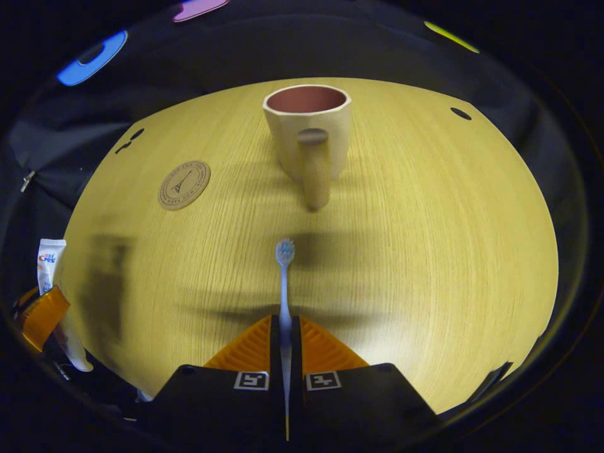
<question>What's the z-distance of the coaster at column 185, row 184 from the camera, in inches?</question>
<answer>I'd estimate 9.9 inches.</answer>
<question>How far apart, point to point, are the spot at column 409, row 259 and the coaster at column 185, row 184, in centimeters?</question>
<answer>My estimate is 30.3 centimeters.</answer>
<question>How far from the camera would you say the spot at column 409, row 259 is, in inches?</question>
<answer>7.0 inches from the camera.</answer>
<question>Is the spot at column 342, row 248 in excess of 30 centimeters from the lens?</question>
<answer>No</answer>
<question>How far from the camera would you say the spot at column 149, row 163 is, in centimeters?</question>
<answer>I'd estimate 29.9 centimeters.</answer>
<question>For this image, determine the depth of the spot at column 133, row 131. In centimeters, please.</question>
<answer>41.1 centimeters, roughly.</answer>
